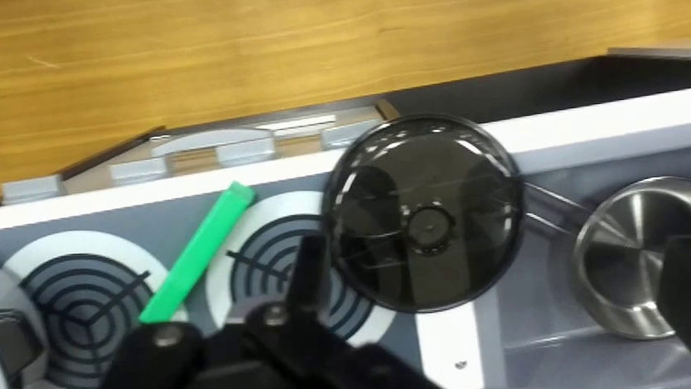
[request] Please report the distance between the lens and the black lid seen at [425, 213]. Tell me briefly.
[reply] It's about 13.6 inches away.
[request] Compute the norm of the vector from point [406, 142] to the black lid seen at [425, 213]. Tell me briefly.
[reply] Estimated: 1.6 inches.
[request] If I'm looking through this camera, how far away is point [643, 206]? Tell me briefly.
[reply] Roughly 16.9 inches.
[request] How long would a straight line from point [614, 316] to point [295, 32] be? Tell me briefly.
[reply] I'd say 23.3 inches.
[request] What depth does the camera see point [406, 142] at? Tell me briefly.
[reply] Somewhere near 13.5 inches.
